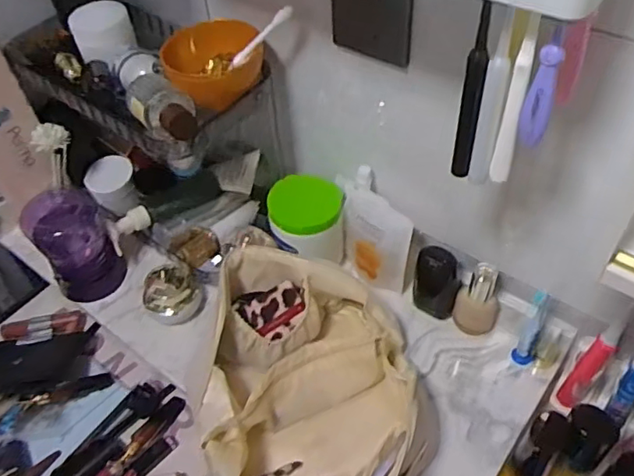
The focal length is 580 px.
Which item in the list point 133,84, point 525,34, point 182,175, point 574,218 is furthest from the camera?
point 182,175

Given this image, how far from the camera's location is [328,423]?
24.96 inches

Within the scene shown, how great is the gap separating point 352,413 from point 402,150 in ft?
0.960

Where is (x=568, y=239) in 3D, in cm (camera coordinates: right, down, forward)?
(24.1, 0.1, 56.1)

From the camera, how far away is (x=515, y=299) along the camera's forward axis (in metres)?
0.658

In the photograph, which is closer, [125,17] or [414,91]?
[414,91]

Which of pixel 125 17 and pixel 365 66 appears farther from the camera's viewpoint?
pixel 125 17

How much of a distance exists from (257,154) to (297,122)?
0.071 m

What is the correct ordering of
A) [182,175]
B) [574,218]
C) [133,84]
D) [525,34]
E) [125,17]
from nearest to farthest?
[525,34], [574,218], [133,84], [125,17], [182,175]

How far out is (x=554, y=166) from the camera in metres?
0.530

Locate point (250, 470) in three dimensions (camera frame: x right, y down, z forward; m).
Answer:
(-0.068, 0.241, 0.604)

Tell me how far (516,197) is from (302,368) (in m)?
0.285

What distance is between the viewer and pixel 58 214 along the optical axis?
69.9 cm

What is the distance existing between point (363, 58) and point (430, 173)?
144mm

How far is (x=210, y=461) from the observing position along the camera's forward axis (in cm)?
60.6

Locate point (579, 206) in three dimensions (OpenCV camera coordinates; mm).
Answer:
(238, -29, 531)

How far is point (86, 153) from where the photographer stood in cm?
80.2

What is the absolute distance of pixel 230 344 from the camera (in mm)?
682

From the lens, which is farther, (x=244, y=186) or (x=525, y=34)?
(x=244, y=186)

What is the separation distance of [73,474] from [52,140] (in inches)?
15.39

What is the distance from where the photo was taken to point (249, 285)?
68.6 cm

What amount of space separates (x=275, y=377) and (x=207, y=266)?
0.202m

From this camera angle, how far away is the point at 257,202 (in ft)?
2.596
